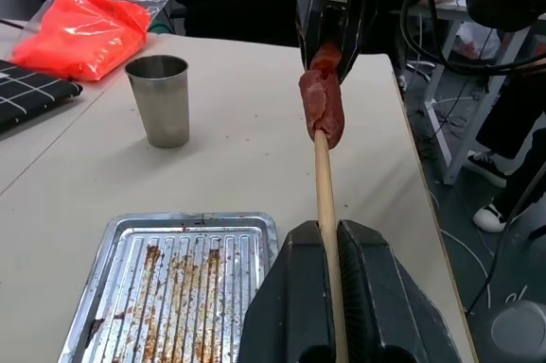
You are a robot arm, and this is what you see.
Q: I want to know how far the tray is from the camera.
A: 26.5 centimetres
B: 52.5 centimetres
C: 104.1 centimetres
A: A
Q: is the steel cup thinner than 4 centimetres across
A: No
B: Yes
A: A
Q: Okay, the wooden skewer versus the steel cup: which one's closer to the camera?
A: the steel cup
B: the wooden skewer
A: B
Q: What's the biggest dimension of the steel cup?
A: 5.8 centimetres
B: 9.9 centimetres
A: B
